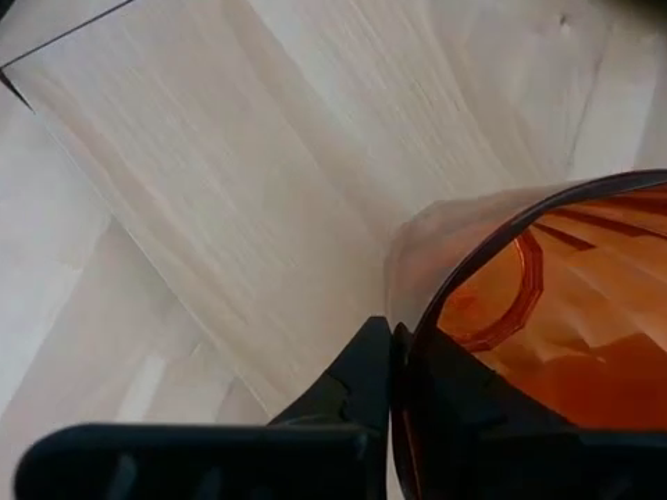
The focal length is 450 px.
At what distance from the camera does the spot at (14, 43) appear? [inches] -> The spot at (14, 43) sits about 9.8 inches away.
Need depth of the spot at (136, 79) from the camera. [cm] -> Its depth is about 21.5 centimeters.
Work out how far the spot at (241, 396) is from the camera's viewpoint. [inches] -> 9.5 inches, roughly.
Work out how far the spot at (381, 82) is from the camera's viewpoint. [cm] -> Close to 23.7 centimeters.
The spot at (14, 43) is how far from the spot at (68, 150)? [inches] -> 3.8 inches
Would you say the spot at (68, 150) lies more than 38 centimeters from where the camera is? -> no
